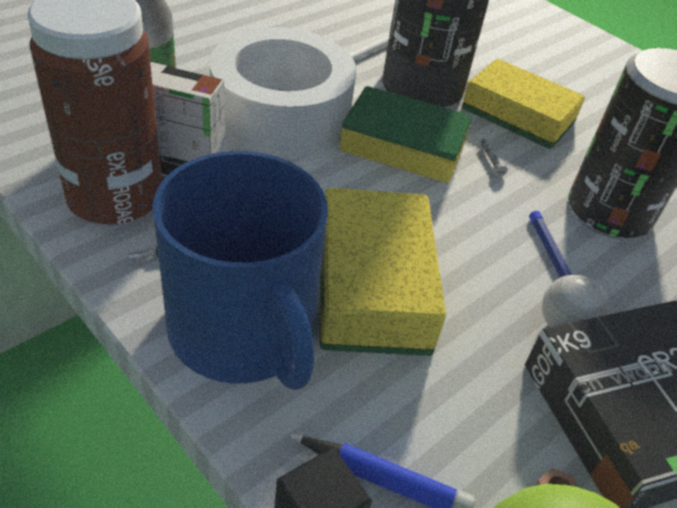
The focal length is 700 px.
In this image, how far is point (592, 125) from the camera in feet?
2.035

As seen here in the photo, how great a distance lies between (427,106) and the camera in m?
0.563

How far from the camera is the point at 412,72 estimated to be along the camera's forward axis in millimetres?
593

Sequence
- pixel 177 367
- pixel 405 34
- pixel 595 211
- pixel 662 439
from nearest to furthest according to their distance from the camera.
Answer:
pixel 662 439 → pixel 177 367 → pixel 595 211 → pixel 405 34

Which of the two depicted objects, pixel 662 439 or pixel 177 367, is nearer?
pixel 662 439

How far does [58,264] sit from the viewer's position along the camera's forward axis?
1.461 feet

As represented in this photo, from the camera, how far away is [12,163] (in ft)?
1.662

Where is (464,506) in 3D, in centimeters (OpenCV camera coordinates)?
(6.2, 12.4, 34.7)

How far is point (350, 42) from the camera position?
67.7 centimetres

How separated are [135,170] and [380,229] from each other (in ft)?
0.521

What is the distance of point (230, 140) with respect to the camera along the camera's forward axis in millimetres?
547

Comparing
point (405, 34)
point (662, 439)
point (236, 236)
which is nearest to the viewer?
point (662, 439)

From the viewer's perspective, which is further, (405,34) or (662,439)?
(405,34)

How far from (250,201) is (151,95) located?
9.3 cm

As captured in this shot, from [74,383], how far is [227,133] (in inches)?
27.84

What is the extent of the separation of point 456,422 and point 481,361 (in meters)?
0.048

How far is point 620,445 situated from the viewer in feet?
1.157

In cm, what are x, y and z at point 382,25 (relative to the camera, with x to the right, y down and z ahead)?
(4.4, -22.9, 70.7)

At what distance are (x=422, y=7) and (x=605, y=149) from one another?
18.3 centimetres

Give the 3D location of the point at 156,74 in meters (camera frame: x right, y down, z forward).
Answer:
(-0.121, -0.119, 0.468)

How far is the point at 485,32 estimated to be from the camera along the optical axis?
0.720 meters

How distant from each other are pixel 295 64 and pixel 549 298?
295mm
